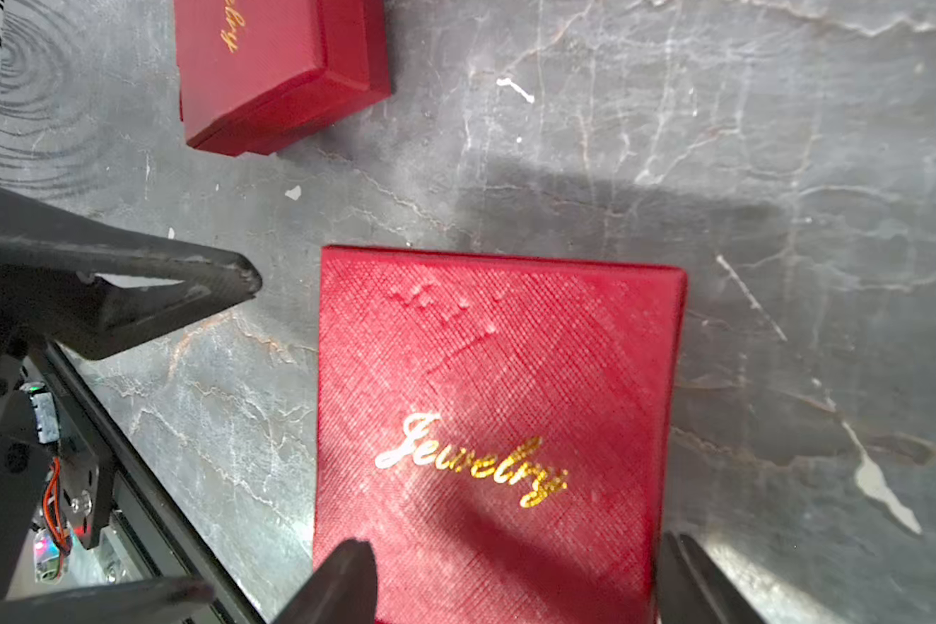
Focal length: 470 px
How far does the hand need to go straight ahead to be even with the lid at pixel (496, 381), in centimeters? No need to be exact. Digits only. 2
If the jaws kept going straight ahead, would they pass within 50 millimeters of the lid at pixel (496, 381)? Yes
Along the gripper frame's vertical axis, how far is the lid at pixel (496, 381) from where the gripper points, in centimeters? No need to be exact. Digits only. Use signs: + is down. -3
